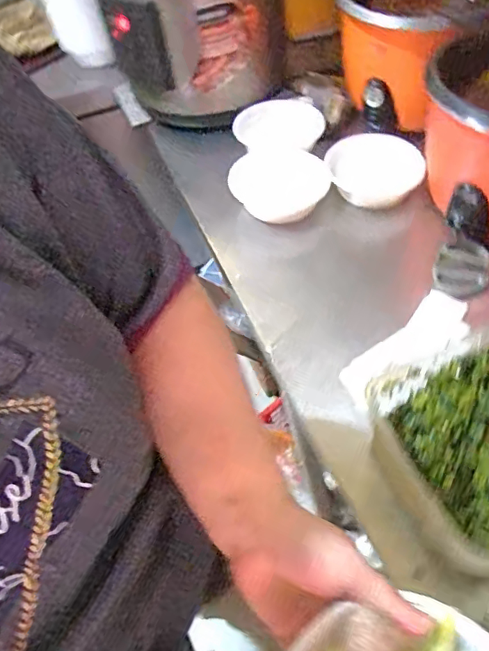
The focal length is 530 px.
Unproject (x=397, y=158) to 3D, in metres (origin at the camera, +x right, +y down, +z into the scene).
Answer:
(0.244, -0.265, 0.822)

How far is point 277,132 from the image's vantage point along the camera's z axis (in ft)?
3.003

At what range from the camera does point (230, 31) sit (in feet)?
2.855

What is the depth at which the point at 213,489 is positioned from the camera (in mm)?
359

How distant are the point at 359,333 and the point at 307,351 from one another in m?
0.082

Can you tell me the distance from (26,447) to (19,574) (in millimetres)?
60

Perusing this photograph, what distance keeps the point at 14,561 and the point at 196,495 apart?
0.134m

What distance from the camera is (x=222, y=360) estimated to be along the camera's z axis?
41.3cm

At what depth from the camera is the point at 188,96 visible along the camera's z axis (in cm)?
94.7

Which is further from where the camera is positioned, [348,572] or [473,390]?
[473,390]

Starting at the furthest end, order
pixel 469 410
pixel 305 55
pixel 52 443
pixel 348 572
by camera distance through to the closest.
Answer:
1. pixel 305 55
2. pixel 469 410
3. pixel 348 572
4. pixel 52 443

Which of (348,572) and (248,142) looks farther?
(248,142)

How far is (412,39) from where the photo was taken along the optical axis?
0.779 m

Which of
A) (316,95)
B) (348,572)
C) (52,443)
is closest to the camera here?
(52,443)

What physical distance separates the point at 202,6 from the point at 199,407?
71.7 cm

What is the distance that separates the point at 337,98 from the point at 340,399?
595 millimetres

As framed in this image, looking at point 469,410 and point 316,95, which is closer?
point 469,410

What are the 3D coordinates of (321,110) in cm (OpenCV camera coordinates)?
(14.1, -38.7, 94.6)

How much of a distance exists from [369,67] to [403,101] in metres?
0.079

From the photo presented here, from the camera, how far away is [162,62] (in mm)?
916

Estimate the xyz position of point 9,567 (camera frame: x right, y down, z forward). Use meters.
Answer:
(-0.105, 0.110, 0.253)

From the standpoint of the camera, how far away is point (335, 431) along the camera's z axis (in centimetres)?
62.7

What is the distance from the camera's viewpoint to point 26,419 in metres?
0.255
